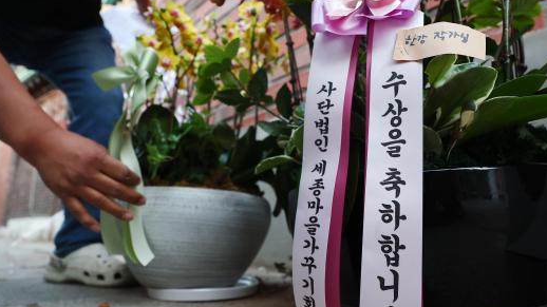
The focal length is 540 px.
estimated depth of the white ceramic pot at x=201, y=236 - 1033mm
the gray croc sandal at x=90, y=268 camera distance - 1277mm
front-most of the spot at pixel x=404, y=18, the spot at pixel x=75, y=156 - the spot at pixel x=404, y=18
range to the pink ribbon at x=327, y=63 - 722mm
